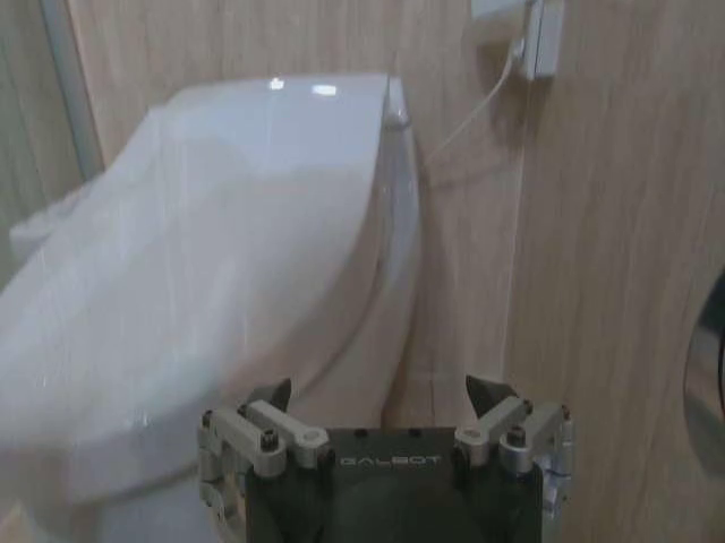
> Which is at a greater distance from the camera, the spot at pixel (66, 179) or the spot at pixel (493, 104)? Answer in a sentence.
The spot at pixel (66, 179) is further away.
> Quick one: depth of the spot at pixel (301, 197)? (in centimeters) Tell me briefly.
Estimated at 38.4 centimetres.
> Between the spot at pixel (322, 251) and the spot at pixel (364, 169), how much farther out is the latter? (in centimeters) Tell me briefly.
Roughly 7.6 centimetres.
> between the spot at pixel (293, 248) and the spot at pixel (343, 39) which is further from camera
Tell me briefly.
The spot at pixel (343, 39), by depth.
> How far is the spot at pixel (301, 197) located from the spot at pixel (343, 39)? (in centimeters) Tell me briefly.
Around 50.3 centimetres.
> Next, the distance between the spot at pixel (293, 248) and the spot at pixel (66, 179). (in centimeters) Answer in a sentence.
The distance is about 87.1 centimetres.
